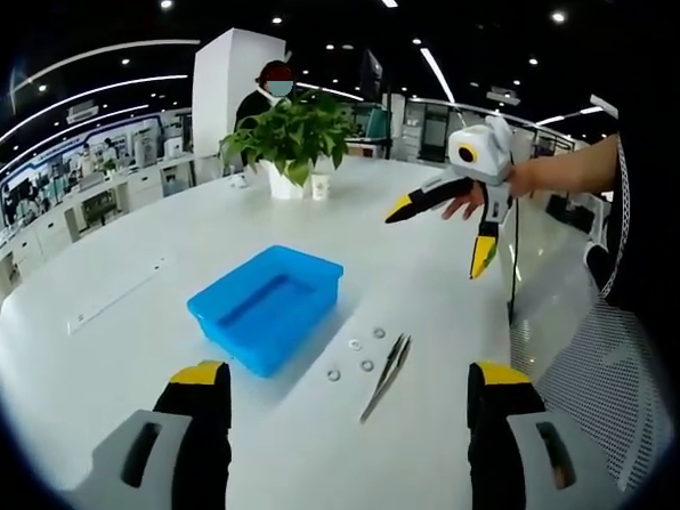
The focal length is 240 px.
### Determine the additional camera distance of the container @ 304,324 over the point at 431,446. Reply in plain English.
Close to 10.9 cm.

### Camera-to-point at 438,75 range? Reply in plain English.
Roughly 361.0 cm from the viewpoint.

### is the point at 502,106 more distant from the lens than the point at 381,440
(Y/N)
Y.

